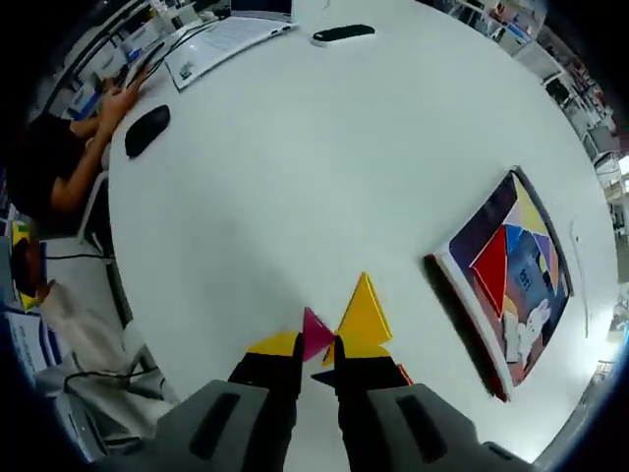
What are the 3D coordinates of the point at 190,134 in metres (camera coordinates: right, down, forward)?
(-0.161, -0.130, 0.202)

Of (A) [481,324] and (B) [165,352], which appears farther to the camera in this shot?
(B) [165,352]

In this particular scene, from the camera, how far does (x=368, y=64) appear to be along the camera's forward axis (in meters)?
0.201

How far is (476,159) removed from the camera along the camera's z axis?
0.164 metres

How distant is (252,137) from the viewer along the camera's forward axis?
0.188 meters

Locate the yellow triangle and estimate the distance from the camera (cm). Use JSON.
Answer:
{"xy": [364, 313], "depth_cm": 15.0}

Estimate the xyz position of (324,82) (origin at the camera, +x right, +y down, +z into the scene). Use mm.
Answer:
(8, -185, 197)

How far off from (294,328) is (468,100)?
34.4cm

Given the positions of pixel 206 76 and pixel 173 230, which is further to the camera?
pixel 206 76

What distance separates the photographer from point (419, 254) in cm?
15.4

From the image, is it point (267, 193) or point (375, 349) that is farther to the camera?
point (267, 193)

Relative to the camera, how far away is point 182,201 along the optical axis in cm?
18.3

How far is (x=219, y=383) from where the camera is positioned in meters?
0.050

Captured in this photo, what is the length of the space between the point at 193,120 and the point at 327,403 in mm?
352

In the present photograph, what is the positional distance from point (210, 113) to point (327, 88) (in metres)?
0.149

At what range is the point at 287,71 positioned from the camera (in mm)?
208

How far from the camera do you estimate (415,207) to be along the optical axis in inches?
6.35

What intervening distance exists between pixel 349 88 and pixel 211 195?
19.1cm

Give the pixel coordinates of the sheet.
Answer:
(506, 265)
